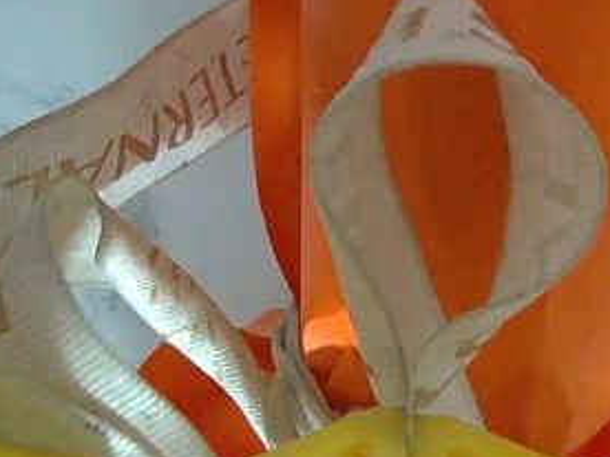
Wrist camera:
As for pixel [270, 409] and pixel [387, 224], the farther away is pixel [270, 409].
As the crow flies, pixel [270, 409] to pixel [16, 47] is 20 centimeters.
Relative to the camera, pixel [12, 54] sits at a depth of 30 centimeters.
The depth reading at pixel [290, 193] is 15 centimeters.
